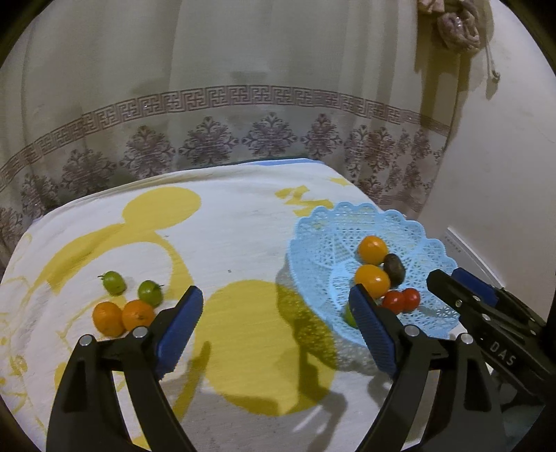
[request] What depth would a depth sensor at the camera report for the light blue lattice basket at 313,223 in cm? Tell me briefly.
[reply] About 26.0 cm from the camera.
[request] Can you tell if the patterned curtain at 243,139 is closer to the camera than the spot at 241,257?
[reply] No.
[request] Between the light blue lattice basket at 313,223 and the patterned curtain at 243,139, what's the distance in cm? Tell me briefly.
[reply] Approximately 34.9 cm.
[request] Estimate the distance between the camera and the spot at 138,113. (in cm) Tell me briefly.
[reply] 34.3 cm, roughly.
[request] Is the spot at 426,112 in excess of 40 cm from the lens?
[reply] Yes.
[request] What distance is there between the spot at 138,113 and the spot at 302,376 in cm? Tell me briefly.
[reply] Around 53.7 cm, point to point.
[request] Give the depth of the spot at 311,125 relative to the camera. (in cm) Tell me briefly.
[reply] About 52.6 cm from the camera.
